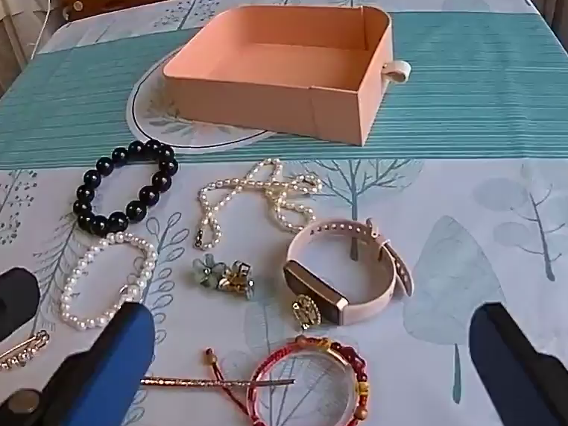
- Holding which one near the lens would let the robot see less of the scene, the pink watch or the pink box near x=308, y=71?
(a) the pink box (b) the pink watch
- a
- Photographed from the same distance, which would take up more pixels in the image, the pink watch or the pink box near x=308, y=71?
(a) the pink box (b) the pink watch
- a
